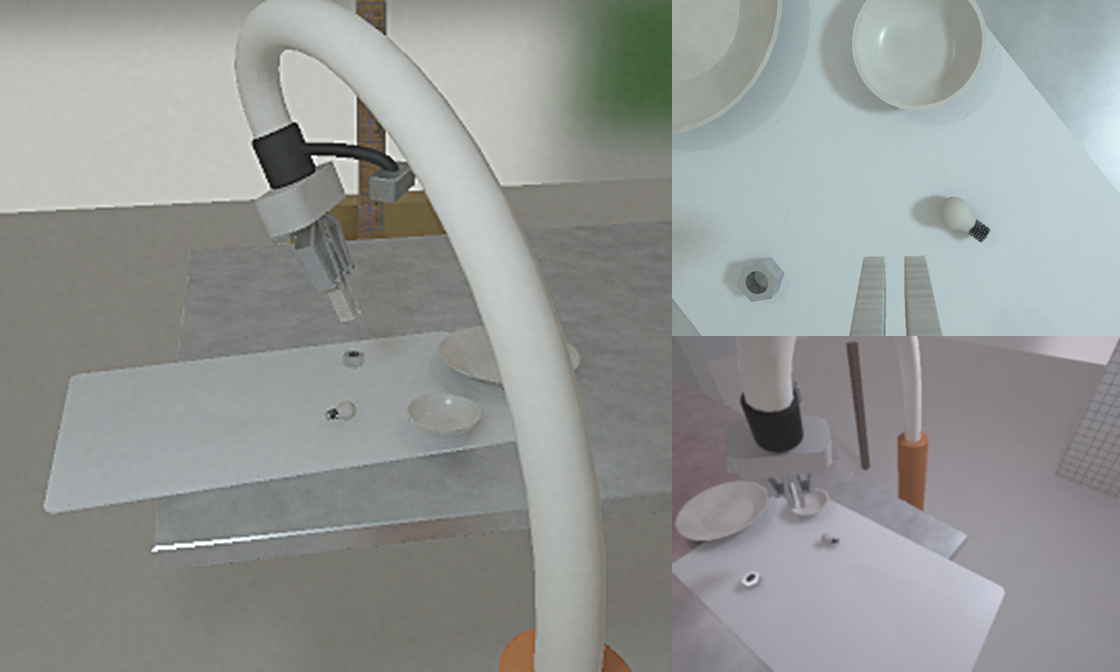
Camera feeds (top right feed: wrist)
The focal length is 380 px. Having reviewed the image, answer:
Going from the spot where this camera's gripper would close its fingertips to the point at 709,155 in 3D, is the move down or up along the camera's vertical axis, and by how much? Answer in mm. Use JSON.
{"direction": "up", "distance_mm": 51}

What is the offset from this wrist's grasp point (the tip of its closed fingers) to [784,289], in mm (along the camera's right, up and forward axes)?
(-81, -47, 128)

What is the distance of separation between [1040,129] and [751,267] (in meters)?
0.217

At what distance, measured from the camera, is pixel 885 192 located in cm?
26.5

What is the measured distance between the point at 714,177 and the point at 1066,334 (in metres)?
0.269

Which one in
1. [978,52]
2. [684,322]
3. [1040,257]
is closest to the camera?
[978,52]

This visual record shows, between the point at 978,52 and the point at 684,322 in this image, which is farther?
the point at 684,322

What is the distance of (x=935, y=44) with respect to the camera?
9.86 inches

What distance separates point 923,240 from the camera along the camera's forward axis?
26.5 centimetres

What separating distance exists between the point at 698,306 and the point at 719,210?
7.5 centimetres

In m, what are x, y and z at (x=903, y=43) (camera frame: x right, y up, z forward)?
(0.005, 0.082, 0.252)

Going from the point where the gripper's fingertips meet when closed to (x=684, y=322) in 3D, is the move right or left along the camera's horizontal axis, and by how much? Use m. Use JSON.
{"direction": "left", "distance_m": 0.160}

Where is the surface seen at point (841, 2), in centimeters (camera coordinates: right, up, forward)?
(-3.7, 11.2, 25.8)

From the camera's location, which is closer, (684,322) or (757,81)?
(757,81)

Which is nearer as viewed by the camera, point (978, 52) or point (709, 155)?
point (978, 52)

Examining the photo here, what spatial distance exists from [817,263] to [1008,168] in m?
0.149

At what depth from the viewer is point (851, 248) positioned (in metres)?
0.270

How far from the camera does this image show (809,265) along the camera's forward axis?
0.274 m

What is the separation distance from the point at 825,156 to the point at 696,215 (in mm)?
106

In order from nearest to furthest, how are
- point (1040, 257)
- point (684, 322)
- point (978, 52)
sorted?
point (978, 52), point (1040, 257), point (684, 322)

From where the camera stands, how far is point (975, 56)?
0.236 m

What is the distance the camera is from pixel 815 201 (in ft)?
0.885

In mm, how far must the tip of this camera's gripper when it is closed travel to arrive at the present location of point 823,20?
188

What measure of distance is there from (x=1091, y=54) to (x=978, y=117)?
0.083m

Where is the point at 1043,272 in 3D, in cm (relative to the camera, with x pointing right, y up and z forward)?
(10.0, -7.1, 25.9)

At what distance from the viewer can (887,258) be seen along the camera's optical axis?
0.879 ft

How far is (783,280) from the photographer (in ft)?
0.906
